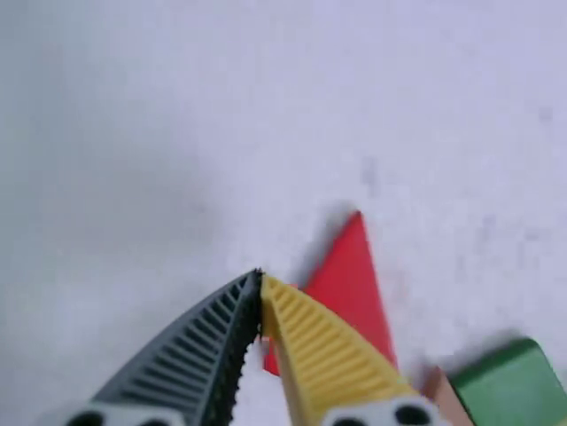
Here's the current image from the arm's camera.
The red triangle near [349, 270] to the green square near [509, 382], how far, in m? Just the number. 0.074
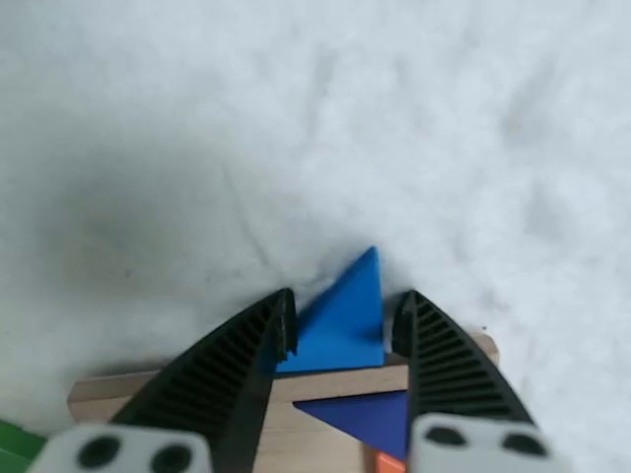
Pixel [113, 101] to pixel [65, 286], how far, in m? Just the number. 0.051
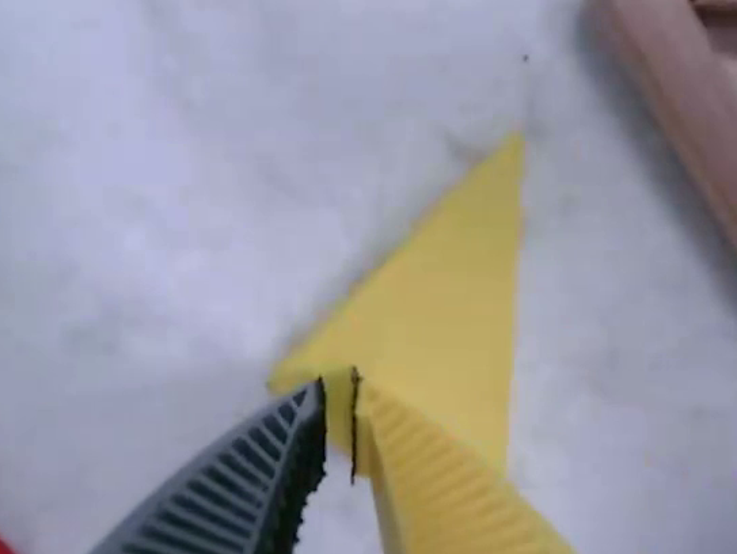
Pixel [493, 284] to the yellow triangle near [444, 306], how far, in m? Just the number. 0.010
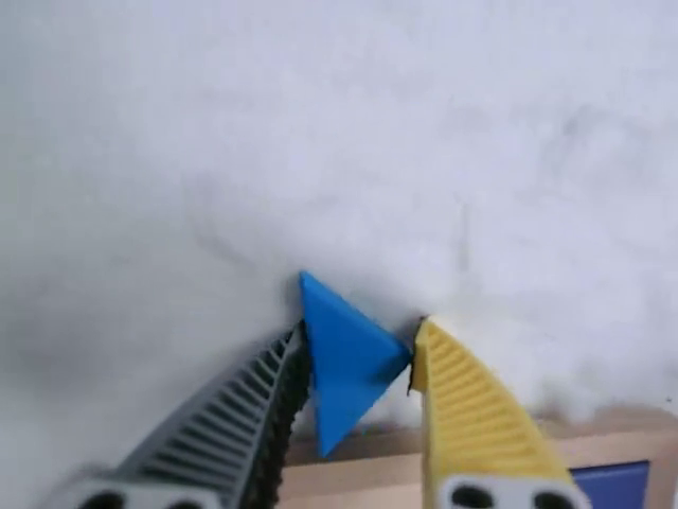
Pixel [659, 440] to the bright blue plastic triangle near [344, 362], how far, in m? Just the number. 0.085
